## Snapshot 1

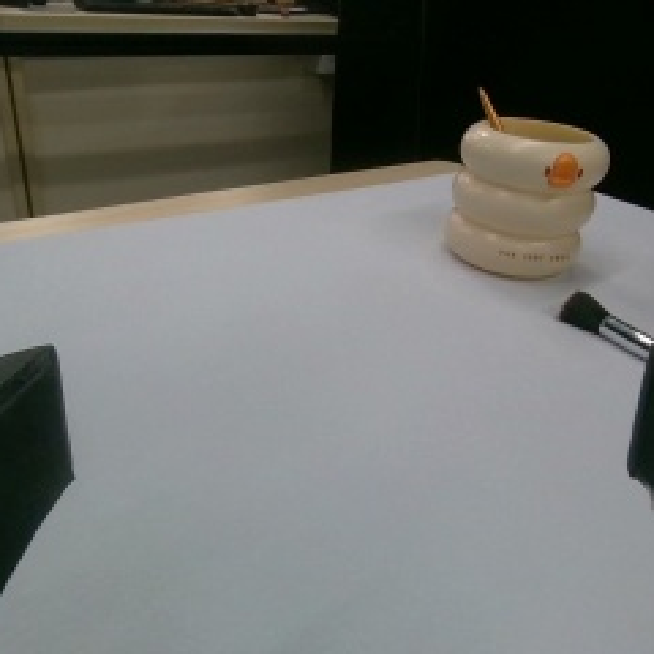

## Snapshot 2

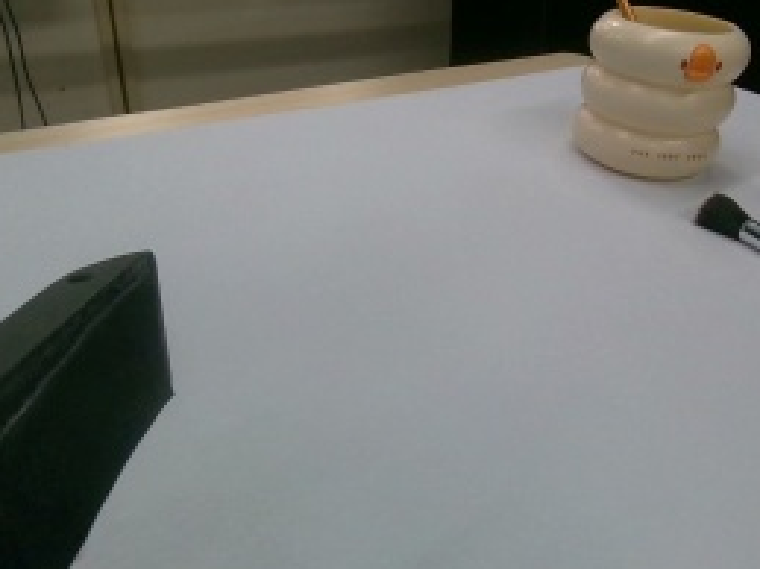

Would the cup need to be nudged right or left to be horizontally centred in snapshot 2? left
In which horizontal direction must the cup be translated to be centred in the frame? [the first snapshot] left
